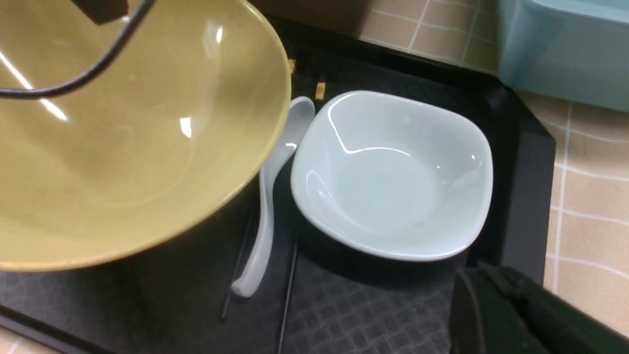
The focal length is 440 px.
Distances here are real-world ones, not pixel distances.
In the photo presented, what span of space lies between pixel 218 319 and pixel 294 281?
0.169ft

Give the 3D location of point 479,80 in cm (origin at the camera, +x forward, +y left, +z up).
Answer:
(37.7, -13.1, 8.8)

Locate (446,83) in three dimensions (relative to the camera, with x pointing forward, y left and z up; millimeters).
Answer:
(386, -106, 88)

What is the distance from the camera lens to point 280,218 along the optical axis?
31.2cm

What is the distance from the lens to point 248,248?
299 mm

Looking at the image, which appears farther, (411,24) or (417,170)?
(411,24)

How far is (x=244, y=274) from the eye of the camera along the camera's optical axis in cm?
28.2

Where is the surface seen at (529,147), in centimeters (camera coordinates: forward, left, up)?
(31.8, -14.6, 2.7)

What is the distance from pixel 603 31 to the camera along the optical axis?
0.951 feet

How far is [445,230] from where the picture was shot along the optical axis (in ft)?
0.947

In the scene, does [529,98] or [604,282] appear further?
[529,98]

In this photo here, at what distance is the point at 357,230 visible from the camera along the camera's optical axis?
29.5 cm

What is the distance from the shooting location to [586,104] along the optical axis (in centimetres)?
38.6

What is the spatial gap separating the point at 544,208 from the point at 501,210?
1.04 inches

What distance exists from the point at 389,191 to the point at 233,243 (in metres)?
0.116

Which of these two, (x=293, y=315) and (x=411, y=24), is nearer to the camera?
(x=293, y=315)

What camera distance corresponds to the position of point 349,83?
0.383 m

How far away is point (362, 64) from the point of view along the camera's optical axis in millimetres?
395

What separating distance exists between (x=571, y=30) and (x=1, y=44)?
0.351 m

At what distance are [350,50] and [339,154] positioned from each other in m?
0.119

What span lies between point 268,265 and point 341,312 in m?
0.057
